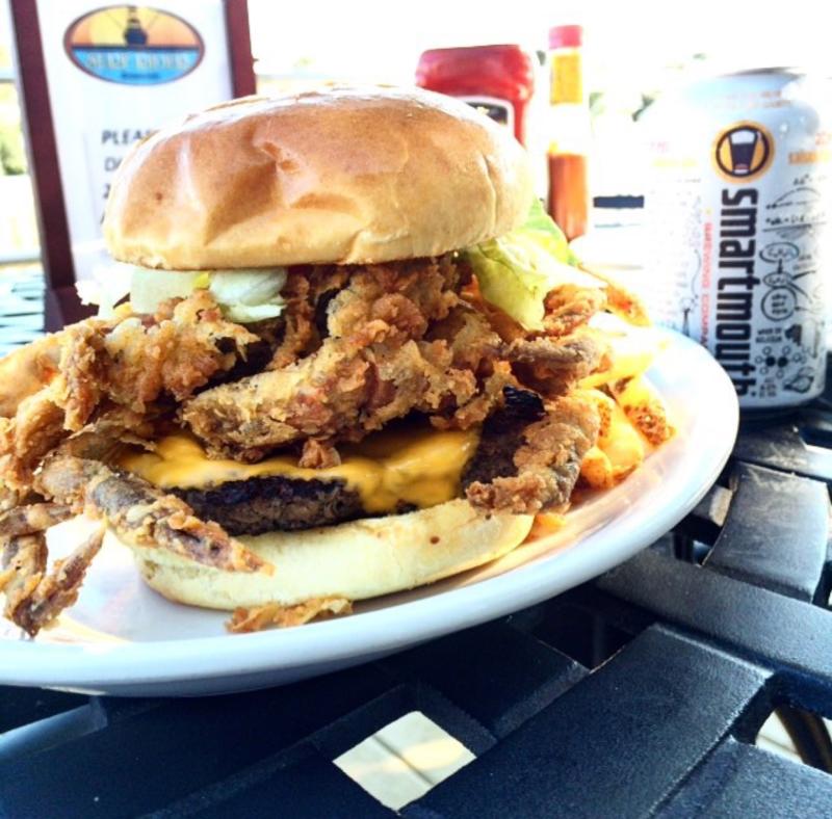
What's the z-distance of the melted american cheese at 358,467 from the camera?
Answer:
0.369 m
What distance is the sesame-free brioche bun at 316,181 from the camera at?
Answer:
0.361 m
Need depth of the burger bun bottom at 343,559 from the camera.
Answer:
0.359 m
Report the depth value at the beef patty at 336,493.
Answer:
0.365 m
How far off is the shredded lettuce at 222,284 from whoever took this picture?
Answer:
0.378 m
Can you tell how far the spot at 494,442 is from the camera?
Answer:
0.386 m
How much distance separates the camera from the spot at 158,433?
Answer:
0.389 m
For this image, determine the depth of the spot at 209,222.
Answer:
0.363 m
